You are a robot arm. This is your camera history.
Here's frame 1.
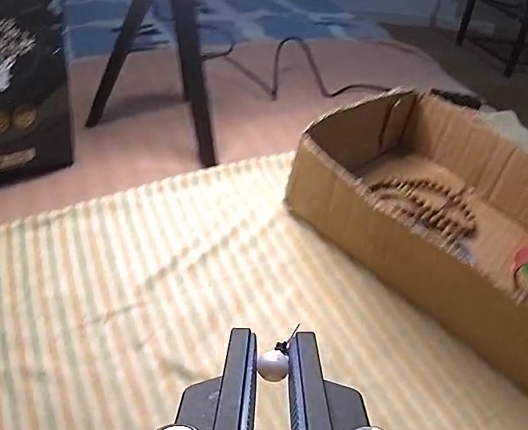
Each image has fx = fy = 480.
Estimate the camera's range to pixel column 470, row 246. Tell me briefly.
Approximately 34.5 centimeters.

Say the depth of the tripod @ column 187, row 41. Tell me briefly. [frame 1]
The tripod @ column 187, row 41 sits about 35.7 centimeters away.

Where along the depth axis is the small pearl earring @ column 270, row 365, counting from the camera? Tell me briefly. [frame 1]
About 12.0 centimeters.

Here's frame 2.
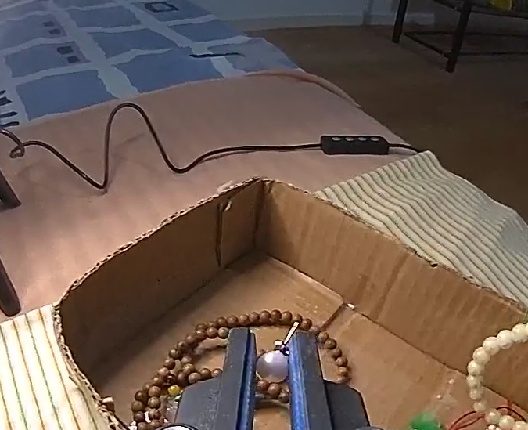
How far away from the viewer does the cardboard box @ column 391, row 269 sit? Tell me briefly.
About 27.8 centimeters from the camera.

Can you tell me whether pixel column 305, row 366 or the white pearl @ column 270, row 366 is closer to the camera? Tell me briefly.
Pixel column 305, row 366 is closest.

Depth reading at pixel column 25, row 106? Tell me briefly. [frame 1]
About 31.6 centimeters.

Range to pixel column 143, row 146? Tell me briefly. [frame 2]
Estimated at 44.3 centimeters.

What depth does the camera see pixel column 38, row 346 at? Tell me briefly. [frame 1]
23.5 centimeters or so.

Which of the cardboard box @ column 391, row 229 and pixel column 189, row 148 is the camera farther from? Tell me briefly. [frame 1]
Pixel column 189, row 148 is more distant.

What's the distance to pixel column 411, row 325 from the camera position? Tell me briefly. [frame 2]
Pixel column 411, row 325 sits about 28.1 centimeters away.

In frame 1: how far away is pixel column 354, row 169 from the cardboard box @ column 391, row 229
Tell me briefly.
About 13.5 centimeters, straight-line.

